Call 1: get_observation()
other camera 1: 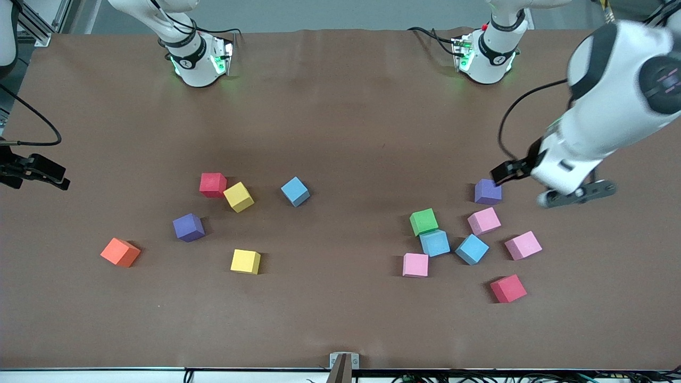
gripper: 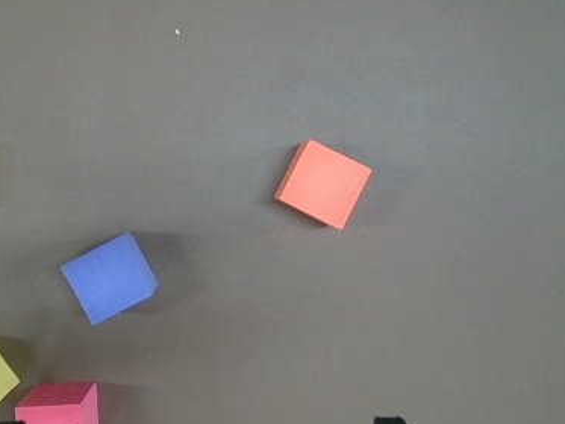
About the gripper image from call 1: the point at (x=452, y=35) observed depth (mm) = 580
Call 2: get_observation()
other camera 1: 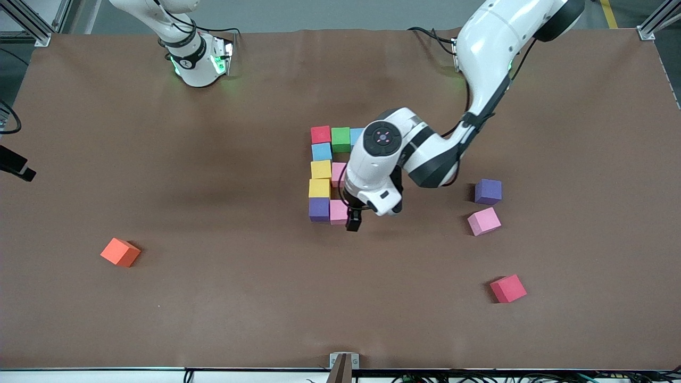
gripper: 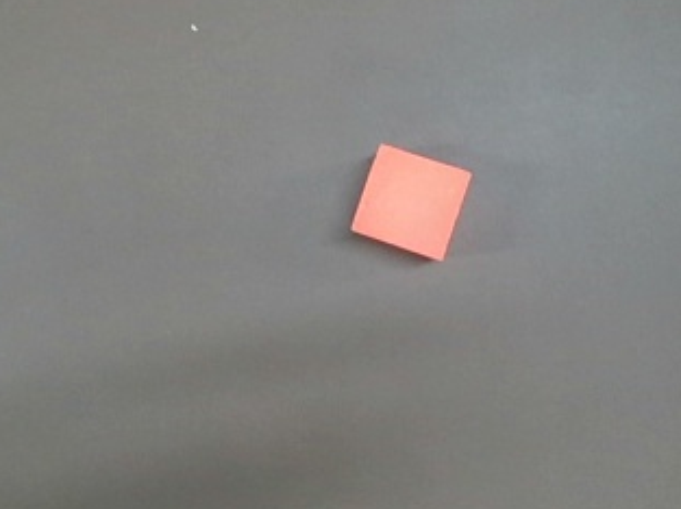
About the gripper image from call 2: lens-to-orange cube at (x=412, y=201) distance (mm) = 539
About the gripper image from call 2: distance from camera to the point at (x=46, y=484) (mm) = 615
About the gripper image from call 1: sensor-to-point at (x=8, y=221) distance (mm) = 554
